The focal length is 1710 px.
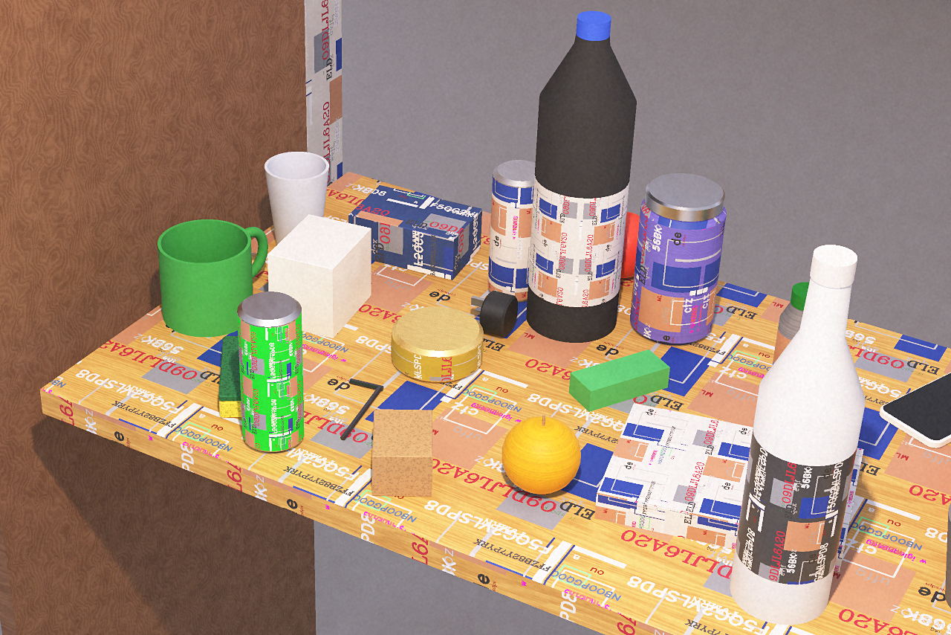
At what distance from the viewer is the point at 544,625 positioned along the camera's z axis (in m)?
2.439

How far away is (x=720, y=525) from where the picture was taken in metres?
1.363

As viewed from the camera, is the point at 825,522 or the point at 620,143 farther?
the point at 620,143

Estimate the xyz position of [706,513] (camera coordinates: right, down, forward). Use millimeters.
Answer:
(185, 157, 1366)

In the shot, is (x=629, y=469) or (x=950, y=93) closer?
(x=629, y=469)

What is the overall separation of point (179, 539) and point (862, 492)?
0.836 meters

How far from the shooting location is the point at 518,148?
3.749 meters

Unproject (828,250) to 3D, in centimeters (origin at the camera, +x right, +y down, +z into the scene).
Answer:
(24.3, -4.6, 117.4)

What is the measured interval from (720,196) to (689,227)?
0.145 feet

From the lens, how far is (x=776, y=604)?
4.219 ft

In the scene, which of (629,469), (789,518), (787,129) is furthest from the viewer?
(787,129)

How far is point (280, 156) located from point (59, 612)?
20.64 inches

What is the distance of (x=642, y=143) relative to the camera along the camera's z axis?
3.790 metres

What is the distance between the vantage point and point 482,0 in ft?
14.737

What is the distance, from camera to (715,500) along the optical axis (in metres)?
1.381

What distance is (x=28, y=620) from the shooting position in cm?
172.3

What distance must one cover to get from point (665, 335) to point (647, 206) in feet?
0.420

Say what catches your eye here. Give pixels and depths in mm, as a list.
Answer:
- box [420,231]: 1701 mm
- bottle [802,457]: 1214 mm
